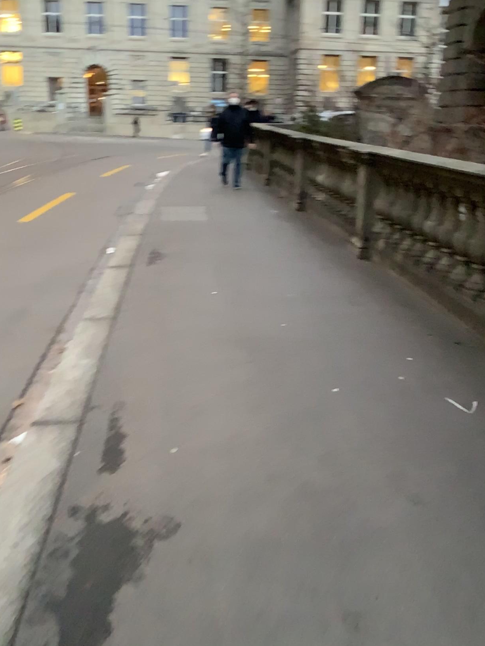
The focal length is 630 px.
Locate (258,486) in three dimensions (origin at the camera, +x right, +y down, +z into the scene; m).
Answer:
(0.06, 0.65, 2.53)

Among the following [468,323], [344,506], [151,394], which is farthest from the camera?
[468,323]

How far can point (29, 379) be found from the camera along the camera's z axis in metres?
3.70

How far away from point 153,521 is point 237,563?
374 mm

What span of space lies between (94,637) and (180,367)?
1939mm

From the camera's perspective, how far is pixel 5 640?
181 centimetres

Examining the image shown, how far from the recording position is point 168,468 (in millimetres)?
2655

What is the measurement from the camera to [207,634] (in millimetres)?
1824

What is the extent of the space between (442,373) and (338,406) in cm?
75

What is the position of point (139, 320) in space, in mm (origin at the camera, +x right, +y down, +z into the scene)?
(-723, -21, 4393)

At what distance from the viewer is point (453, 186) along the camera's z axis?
4360 mm

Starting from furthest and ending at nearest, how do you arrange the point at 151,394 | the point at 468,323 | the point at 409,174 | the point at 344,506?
the point at 409,174
the point at 468,323
the point at 151,394
the point at 344,506

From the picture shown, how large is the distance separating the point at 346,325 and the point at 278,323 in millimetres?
464

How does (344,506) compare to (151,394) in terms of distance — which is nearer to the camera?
(344,506)

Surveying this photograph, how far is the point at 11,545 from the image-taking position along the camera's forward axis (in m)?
2.21

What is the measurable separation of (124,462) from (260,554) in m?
0.81

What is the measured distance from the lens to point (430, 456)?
8.92 feet

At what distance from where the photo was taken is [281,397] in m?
3.28

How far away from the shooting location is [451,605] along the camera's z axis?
6.35 ft

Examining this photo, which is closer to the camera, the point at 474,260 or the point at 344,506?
the point at 344,506

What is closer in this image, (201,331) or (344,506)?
(344,506)

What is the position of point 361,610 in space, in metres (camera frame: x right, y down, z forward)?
(0.36, 0.86, 1.91)

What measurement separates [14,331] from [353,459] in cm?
271
